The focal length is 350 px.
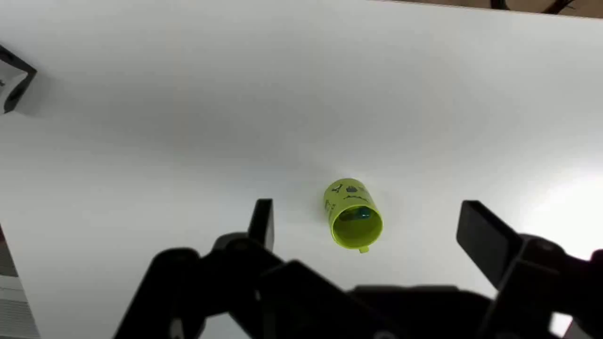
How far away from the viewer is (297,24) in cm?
50.4

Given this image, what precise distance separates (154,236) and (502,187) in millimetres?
660

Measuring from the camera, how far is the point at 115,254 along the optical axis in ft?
2.13

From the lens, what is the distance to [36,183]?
577 mm

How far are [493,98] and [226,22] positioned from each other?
44.5 cm

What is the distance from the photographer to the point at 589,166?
652 mm

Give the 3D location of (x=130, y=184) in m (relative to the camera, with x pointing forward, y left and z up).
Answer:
(0.591, 0.295, -0.022)

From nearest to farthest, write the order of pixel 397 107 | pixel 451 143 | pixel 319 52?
pixel 319 52 < pixel 397 107 < pixel 451 143

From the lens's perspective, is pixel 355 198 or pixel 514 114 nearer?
pixel 355 198

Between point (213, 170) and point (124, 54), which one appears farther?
point (213, 170)

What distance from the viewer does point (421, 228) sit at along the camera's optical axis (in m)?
0.68

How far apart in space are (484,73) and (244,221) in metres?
0.48

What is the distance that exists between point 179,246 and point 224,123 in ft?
0.86

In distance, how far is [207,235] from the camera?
64.8 cm

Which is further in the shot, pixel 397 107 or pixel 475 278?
pixel 475 278

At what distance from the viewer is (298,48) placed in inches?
20.39

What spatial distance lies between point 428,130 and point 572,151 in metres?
0.28

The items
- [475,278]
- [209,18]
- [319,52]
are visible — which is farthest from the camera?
[475,278]

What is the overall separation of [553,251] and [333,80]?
46.4 cm

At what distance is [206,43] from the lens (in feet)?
1.65

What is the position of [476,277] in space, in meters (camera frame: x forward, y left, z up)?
(0.753, -0.376, -0.231)

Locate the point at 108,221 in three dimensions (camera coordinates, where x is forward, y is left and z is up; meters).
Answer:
(0.618, 0.348, -0.091)

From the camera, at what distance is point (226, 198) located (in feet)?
2.03
